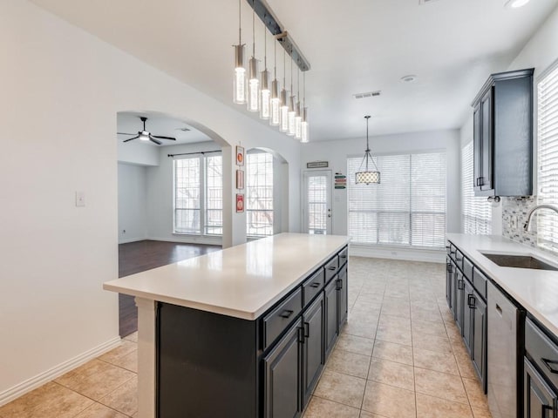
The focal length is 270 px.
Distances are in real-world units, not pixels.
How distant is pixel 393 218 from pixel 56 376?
6168 millimetres

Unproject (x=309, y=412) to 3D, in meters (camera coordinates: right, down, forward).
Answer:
(0.20, 1.32, 1.77)

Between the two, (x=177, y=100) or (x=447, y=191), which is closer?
(x=177, y=100)

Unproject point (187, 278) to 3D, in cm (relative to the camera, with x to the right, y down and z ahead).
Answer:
(-51, 39, 154)

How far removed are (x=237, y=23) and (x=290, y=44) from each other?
0.51 m

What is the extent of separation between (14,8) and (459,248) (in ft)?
13.3

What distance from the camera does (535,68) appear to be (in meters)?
2.35

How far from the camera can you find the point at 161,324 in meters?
1.36

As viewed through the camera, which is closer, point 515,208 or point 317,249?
point 317,249

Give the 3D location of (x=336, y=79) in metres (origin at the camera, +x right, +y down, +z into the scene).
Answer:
(0.70, -1.57, 3.32)

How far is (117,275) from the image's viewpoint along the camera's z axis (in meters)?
2.59

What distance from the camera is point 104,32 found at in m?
2.35

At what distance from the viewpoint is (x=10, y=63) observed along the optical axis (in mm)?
1896

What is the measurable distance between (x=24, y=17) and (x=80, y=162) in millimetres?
1052

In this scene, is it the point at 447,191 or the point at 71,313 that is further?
the point at 447,191

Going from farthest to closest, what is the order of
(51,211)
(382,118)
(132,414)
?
(382,118)
(51,211)
(132,414)

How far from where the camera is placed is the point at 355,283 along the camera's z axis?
4520 millimetres

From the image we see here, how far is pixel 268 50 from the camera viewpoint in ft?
8.84

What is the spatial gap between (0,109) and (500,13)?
3699 mm

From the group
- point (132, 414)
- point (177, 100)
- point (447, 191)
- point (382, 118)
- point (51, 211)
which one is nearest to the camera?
point (132, 414)

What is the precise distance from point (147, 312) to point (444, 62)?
3520mm

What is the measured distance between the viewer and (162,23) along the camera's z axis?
7.34ft

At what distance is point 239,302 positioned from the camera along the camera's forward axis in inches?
46.0
